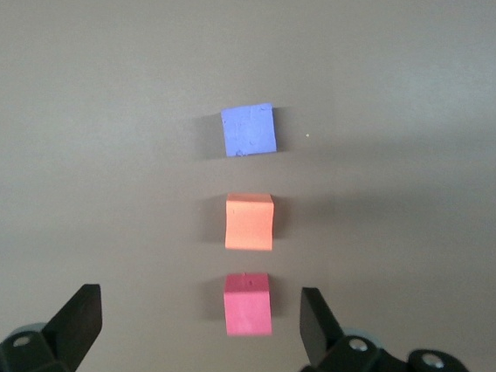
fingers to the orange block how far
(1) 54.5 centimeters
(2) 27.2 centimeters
2

